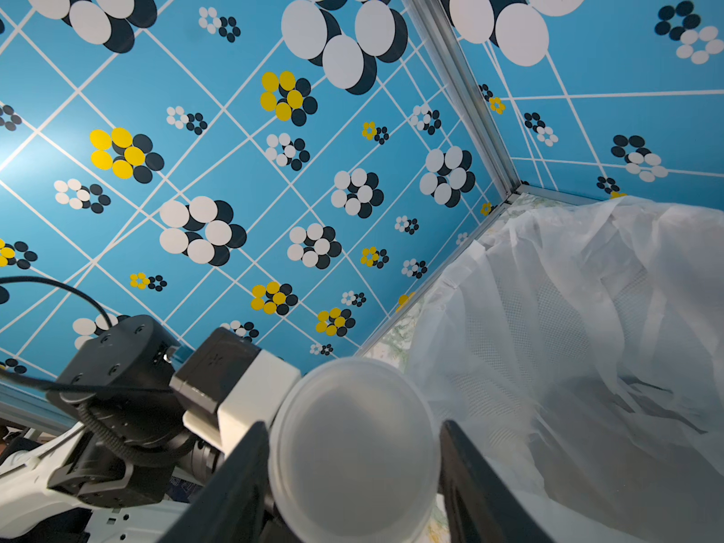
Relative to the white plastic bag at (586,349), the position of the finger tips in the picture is lower.
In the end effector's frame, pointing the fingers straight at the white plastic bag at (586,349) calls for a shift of 11 inches to the right and 6 inches down.
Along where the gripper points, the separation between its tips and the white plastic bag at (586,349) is 8 inches.
